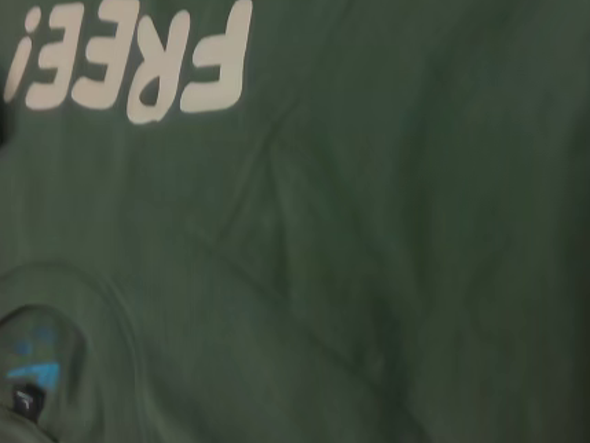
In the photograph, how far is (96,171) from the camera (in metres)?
0.377

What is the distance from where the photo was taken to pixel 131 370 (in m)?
0.341

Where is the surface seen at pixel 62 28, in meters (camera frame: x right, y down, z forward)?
(-0.115, -0.096, 0.417)

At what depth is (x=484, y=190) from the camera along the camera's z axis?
0.246 m

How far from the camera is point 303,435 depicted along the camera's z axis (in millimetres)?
280

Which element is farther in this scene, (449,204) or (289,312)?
(289,312)

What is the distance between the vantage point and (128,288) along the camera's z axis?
349 millimetres

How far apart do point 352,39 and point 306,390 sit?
0.122 meters

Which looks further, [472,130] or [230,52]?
[230,52]

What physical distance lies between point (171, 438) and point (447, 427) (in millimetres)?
121

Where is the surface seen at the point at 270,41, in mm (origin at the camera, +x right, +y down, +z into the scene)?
(-9, -69, 319)

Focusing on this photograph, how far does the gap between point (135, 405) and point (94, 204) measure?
92 millimetres

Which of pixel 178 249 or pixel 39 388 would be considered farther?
pixel 39 388

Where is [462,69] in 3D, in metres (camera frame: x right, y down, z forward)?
(0.052, -0.047, 0.257)

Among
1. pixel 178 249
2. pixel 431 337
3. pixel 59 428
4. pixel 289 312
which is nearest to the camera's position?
pixel 431 337

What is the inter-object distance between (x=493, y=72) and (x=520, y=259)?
0.058 metres

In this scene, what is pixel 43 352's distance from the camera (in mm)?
387

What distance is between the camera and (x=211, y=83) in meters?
0.337

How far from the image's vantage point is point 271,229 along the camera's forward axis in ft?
0.987

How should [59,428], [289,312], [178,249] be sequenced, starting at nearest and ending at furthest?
[289,312]
[178,249]
[59,428]

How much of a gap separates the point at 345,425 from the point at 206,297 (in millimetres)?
78

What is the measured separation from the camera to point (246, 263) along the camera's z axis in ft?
1.003

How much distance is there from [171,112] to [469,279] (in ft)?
0.525
